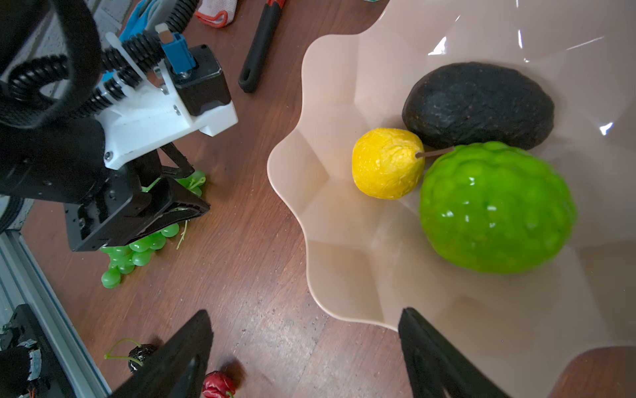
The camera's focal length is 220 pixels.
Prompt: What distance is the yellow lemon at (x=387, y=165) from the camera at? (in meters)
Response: 0.152 m

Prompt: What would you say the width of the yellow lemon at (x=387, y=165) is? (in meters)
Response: 0.050 m

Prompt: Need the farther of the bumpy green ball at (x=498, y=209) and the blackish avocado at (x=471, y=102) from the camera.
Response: The blackish avocado

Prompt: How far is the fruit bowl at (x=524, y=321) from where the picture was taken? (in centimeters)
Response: 12.7 cm

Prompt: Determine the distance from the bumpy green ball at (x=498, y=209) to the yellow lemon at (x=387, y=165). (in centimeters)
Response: 6.3 cm

